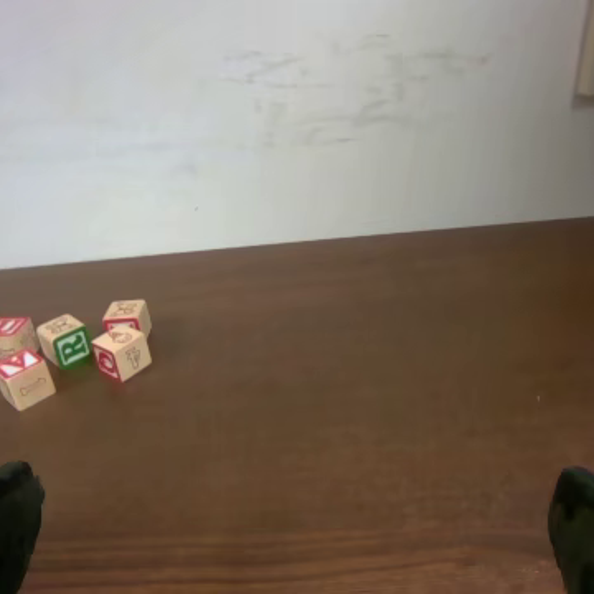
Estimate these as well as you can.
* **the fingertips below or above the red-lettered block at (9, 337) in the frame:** below
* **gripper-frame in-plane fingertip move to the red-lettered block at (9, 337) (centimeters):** 23.4 left / 14.1 down
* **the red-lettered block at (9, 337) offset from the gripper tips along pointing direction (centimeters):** 30.8
